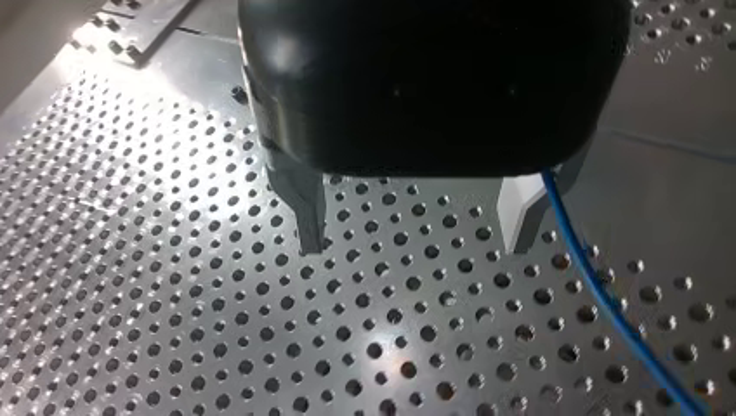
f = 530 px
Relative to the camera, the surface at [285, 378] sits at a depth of 0.27 m.
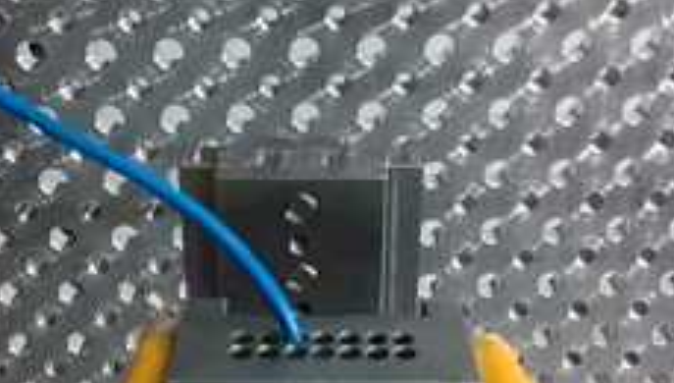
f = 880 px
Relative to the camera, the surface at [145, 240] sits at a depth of 0.29 m.
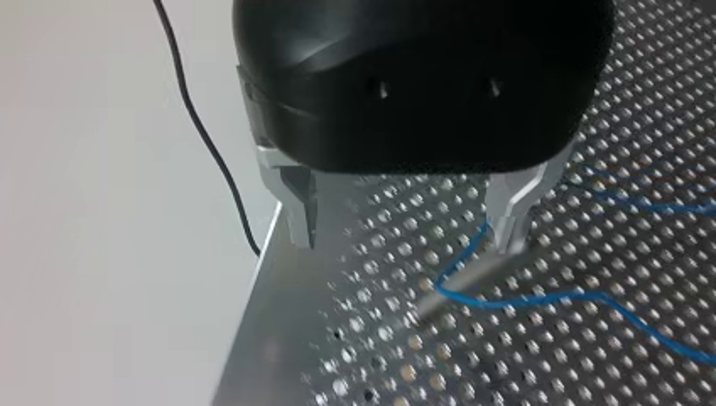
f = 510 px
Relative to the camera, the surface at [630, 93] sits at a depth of 0.45 m.
